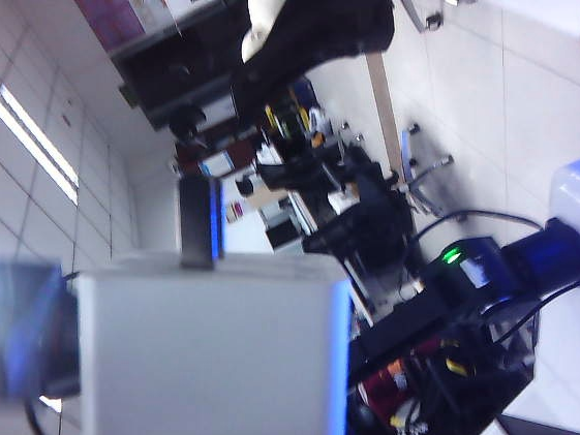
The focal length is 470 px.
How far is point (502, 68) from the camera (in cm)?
173.4
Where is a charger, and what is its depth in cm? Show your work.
Pixel: (205, 373)
Edge pixels: (81, 374), (347, 374)
Size in the image = 347 − 81 = 266 px
Real size ≈ 4.6 cm
Distance from the camera = focal length × real size / size in the image = 470 × 4.6 / 266 = 8.1 cm
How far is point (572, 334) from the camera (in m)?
0.55
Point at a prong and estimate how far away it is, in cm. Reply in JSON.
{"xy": [201, 221], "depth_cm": 8.4}
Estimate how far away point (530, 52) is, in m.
1.54
